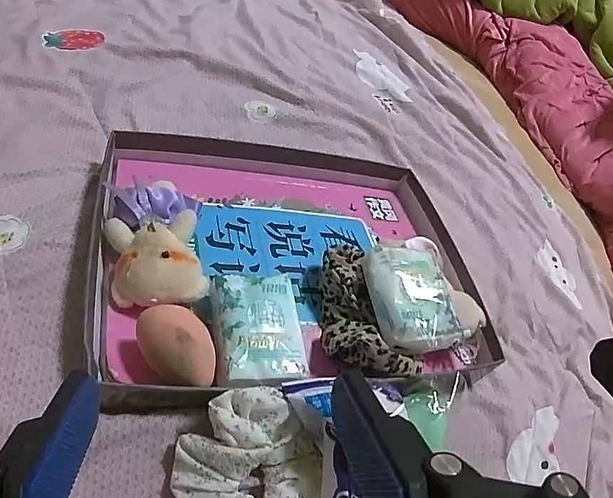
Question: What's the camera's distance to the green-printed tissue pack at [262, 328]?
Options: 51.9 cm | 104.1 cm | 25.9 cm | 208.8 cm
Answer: 25.9 cm

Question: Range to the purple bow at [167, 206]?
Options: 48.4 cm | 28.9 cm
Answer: 28.9 cm

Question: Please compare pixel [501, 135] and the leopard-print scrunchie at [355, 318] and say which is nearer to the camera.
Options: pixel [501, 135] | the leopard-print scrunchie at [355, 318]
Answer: the leopard-print scrunchie at [355, 318]

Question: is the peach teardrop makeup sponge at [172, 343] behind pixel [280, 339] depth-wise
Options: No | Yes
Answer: No

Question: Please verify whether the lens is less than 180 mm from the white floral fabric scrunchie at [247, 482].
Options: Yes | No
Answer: No

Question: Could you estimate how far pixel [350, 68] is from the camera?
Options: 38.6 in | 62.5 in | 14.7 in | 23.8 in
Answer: 23.8 in

